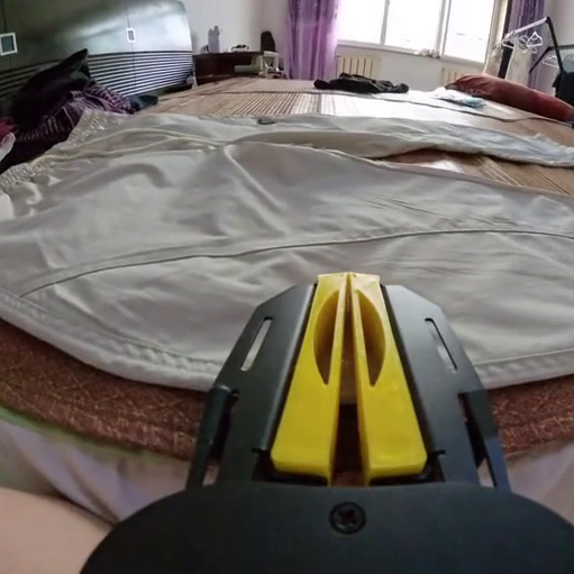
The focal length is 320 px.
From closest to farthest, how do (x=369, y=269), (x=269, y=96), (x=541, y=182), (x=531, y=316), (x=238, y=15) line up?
(x=531, y=316)
(x=369, y=269)
(x=541, y=182)
(x=269, y=96)
(x=238, y=15)

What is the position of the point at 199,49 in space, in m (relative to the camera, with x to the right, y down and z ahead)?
(-1.106, -2.624, 2.966)

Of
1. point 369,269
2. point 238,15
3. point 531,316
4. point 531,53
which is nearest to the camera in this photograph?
point 531,316

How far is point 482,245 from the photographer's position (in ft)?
1.11

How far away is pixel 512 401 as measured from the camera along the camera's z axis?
188 mm

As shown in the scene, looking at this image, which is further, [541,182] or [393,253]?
[541,182]

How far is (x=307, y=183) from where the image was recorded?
0.49 meters

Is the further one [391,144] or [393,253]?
[391,144]

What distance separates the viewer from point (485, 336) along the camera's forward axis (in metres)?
0.23

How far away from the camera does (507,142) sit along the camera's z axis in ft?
2.93

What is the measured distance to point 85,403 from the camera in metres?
0.21

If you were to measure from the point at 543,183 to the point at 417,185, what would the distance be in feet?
1.42

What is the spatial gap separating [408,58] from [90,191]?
19.830 ft

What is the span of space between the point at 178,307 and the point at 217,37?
382.3cm

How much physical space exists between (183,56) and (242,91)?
1395mm

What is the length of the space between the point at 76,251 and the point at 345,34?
6.13m

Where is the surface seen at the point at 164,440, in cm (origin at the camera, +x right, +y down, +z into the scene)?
(-8.4, 10.0, 19.2)

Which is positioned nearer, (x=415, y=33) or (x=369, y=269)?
(x=369, y=269)

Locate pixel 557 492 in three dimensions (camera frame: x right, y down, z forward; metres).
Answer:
(0.181, 0.150, 0.139)

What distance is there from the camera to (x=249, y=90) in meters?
1.70

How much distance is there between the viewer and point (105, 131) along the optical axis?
2.262ft

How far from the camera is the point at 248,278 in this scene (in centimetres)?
30.5

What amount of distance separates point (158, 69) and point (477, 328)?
283.1 centimetres
